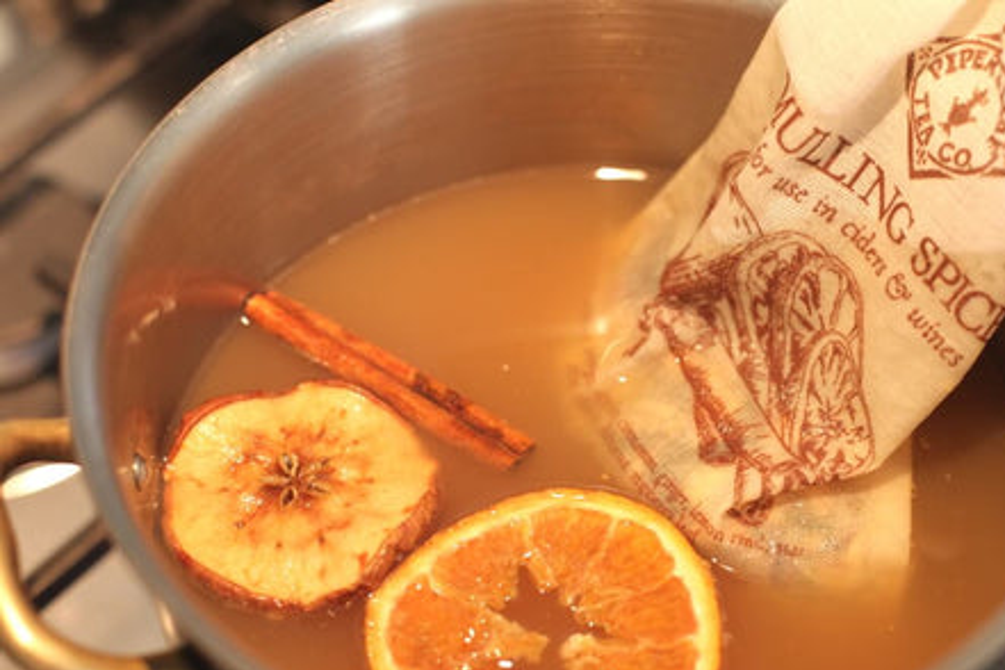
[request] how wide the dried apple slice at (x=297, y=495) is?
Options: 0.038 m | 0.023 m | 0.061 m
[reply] 0.061 m
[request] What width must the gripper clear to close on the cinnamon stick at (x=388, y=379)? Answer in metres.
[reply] 0.011 m
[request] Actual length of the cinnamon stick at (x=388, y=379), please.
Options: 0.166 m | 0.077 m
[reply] 0.077 m
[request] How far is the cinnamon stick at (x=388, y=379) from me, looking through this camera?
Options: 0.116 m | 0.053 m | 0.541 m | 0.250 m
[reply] 0.541 m
